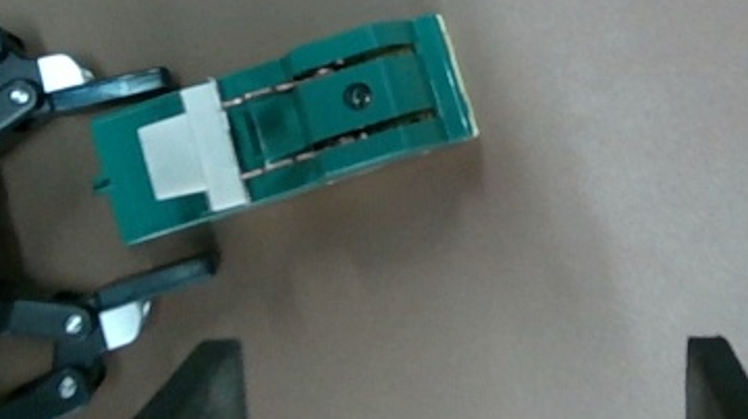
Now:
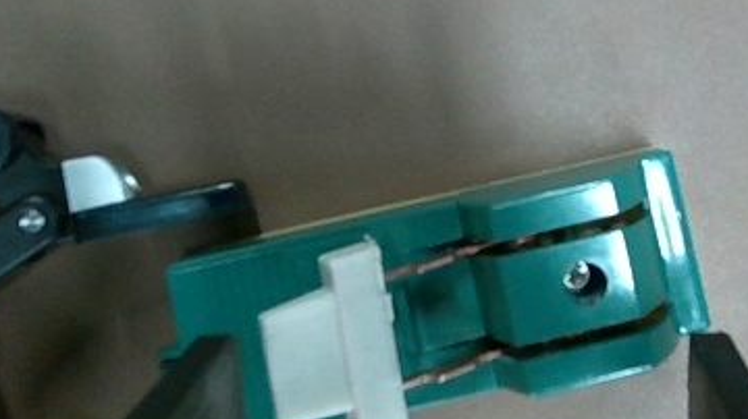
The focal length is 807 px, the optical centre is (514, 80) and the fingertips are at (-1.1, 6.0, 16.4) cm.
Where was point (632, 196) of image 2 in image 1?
[395, 36]
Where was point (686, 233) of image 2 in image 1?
[455, 71]
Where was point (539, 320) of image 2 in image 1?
[327, 124]
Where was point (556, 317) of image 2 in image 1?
[338, 121]
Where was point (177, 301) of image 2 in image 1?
[100, 142]
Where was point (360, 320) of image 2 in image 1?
[206, 129]
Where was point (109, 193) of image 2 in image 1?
[72, 79]
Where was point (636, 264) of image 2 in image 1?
[396, 82]
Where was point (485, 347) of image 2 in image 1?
[303, 150]
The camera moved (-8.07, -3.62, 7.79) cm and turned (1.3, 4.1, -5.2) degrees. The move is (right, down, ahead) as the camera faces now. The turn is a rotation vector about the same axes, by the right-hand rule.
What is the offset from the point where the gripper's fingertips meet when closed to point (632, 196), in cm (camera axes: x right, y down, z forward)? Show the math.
Match in image 1: (395, 36)
Lens distortion: small
Without the rotation = (395, 36) rotated by (-1.3, -4.1, 5.2) degrees = (339, 41)
Parallax in x = 339 - 632 = -293 px
Pixels from centre = 339 - 514 = -175 px
Depth = (focal length * move right - pixels from centre * move ahead) / parallax = (807 * (-8.07) - (-175) * 7.79) / (-293) = (-6512.49 - (-1363.25)) / (-293) = -5149.24 / (-293) = 17.6 cm
Right of the camera = (x - centre x) * depth / focal length = (632 - 514) * 17.6 / 807 = 2.6 cm
Down from the camera = (y - centre y) * depth / focal length = (196 - 80) * 17.6 / 807 = 2.5 cm
Offset = (right, down, depth) - fingertips = (2.6, 2.5, 17.6) - (-1.1, 6.0, 16.4) = (3.7, -3.5, 1.2) cm
Between the fingers? no
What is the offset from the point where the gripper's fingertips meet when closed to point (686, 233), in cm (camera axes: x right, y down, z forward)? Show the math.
Match in image 1: (455, 71)
Lens distortion: small
Without the rotation = (455, 71) rotated by (-1.3, -4.1, 5.2) degrees = (397, 81)
Parallax in x = 397 - 686 = -289 px
Pixels from centre = 397 - 514 = -117 px
Depth = (focal length * move right - pixels from centre * move ahead) / parallax = (807 * (-8.07) - (-117) * 7.79) / (-289) = (-6512.49 - (-911.43)) / (-289) = -5601.06 / (-289) = 19.4 cm
Right of the camera = (x - centre x) * depth / focal length = (686 - 514) * 19.4 / 807 = 4.1 cm
Down from the camera = (y - centre y) * depth / focal length = (233 - 80) * 19.4 / 807 = 3.7 cm
Offset = (right, down, depth) - fingertips = (4.1, 3.7, 19.4) - (-1.1, 6.0, 16.4) = (5.2, -2.3, 3.0) cm
Between the fingers? no
